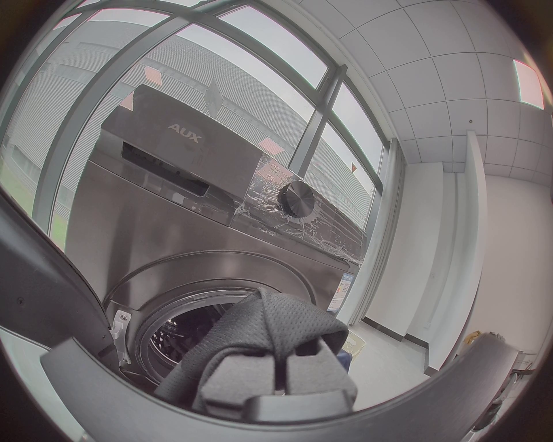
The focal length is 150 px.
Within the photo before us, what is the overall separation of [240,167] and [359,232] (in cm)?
32.9

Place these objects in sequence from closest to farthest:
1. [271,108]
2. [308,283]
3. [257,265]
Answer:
1. [257,265]
2. [308,283]
3. [271,108]

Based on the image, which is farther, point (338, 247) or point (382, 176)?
point (382, 176)

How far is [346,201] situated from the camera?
61.71 inches

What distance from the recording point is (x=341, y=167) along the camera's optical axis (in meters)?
1.45

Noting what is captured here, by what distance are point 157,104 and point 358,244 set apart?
47.5 centimetres

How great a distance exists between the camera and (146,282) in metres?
0.15

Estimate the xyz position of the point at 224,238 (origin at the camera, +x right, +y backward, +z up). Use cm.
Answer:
(-6.9, -19.3, -2.4)

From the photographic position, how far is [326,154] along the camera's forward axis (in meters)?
1.31

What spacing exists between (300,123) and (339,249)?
127.6cm

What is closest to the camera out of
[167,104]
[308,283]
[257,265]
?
[167,104]

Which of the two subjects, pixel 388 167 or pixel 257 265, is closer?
pixel 257 265

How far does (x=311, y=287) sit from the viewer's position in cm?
29.1

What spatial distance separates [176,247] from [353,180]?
1.85 meters

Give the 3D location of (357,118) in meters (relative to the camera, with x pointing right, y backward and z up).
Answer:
(1.032, -1.536, 1.307)

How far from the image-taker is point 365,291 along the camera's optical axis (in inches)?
63.59

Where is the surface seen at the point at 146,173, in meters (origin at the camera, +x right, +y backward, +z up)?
(-0.150, -0.135, 0.055)

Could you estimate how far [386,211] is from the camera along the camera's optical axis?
169.1 centimetres

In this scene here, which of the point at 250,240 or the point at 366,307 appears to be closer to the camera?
the point at 250,240

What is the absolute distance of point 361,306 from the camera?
5.277ft

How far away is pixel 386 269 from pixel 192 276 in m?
2.61

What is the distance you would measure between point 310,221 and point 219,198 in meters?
0.15

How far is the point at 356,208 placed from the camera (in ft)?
5.62
